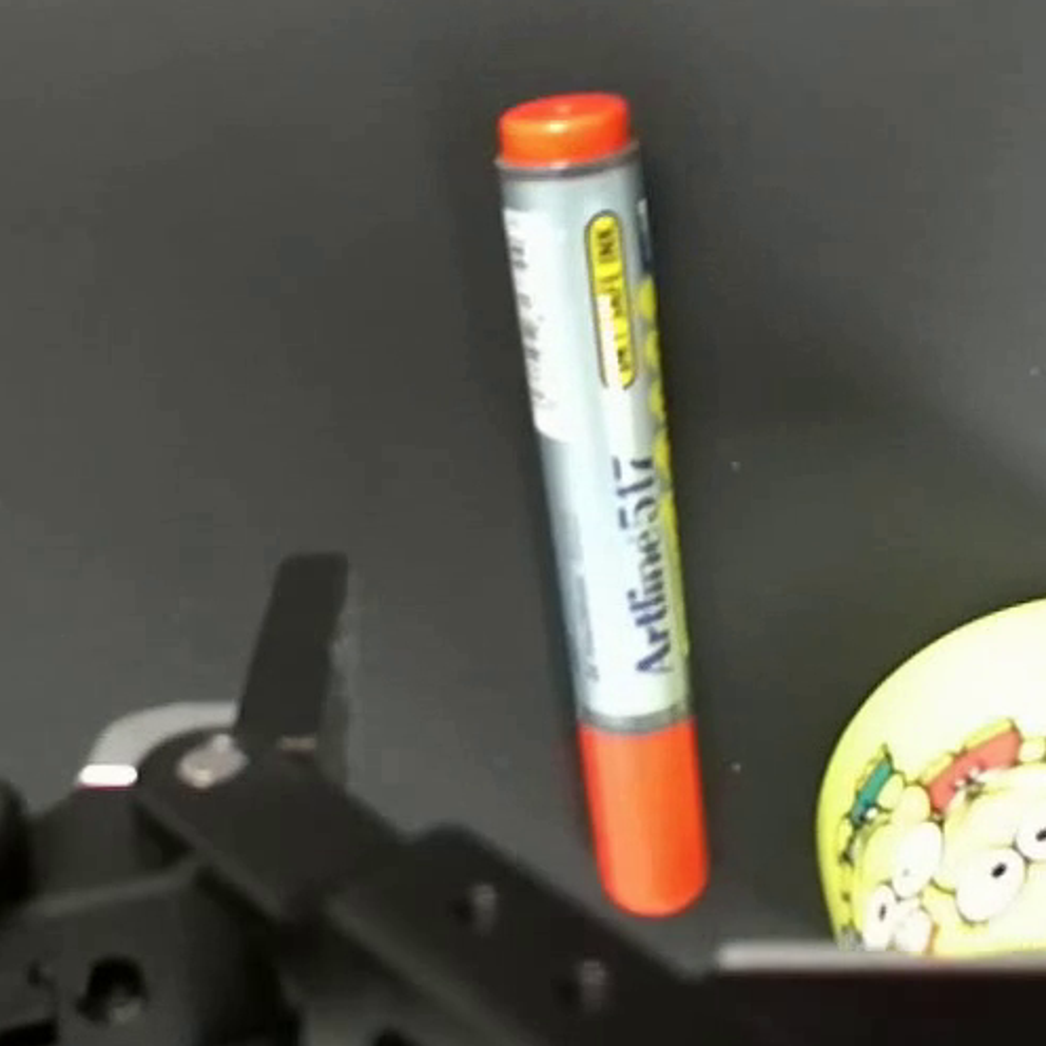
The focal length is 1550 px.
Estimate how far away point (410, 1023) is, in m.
0.09
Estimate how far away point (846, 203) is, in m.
0.22
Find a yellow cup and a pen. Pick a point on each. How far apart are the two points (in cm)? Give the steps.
Yellow cup: pixel (1011, 831), depth ≈ 20.2 cm
Pen: pixel (621, 492), depth ≈ 21.9 cm
Offset across the image ≈ 6.6 cm
Depth offset = 21.9 - 20.2 = 1.7 cm
Straight-line distance = √(offset across the image² + depth offset²) = √(6.6² + 1.7²) = 6.8 cm
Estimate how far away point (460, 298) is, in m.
0.23
